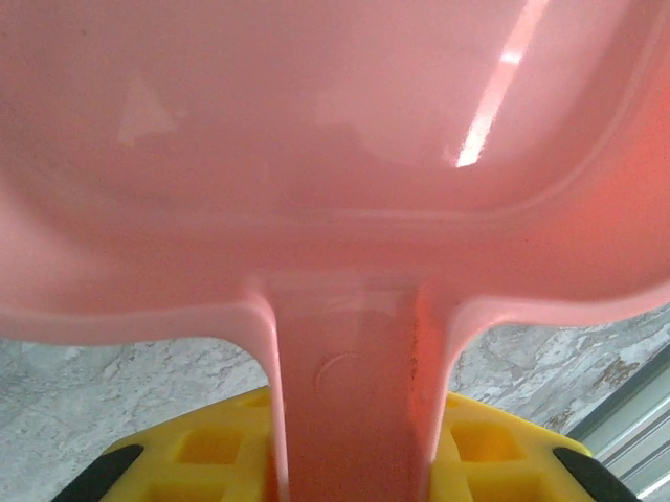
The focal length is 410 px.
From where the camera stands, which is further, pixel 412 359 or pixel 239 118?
pixel 239 118

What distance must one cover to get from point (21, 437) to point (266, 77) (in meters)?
0.13

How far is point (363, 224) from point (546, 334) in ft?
0.30

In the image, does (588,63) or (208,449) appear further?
(588,63)

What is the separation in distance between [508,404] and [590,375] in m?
0.04

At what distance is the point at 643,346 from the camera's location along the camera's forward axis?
0.16 m

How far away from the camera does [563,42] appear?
0.09m

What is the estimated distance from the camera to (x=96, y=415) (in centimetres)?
12.3

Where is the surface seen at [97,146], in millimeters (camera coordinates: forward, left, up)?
(81, 48, 21)

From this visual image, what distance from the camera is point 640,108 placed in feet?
0.32

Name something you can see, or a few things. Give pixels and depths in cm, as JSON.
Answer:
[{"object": "pink dustpan", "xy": [314, 157], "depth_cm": 9.0}]

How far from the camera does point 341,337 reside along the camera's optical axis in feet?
0.20

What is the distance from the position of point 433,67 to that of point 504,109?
2.0cm

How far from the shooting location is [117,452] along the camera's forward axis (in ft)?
0.20

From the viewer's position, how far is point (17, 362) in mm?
107

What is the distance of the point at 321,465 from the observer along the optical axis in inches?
2.51

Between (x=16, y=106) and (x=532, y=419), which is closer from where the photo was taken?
(x=16, y=106)

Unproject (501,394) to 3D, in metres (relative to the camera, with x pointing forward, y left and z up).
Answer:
(0.161, -0.064, -0.057)
